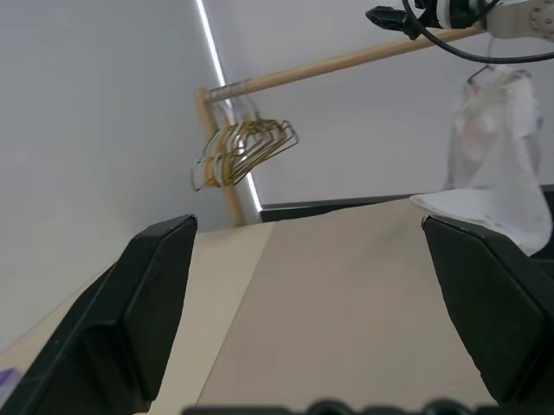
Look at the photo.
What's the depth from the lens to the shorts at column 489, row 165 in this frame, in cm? 54.8
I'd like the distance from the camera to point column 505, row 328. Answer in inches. 2.7
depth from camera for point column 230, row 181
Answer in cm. 67.5
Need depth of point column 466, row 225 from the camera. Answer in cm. 8.6
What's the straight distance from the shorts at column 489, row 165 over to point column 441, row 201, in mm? 110
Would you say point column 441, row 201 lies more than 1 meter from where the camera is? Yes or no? No.
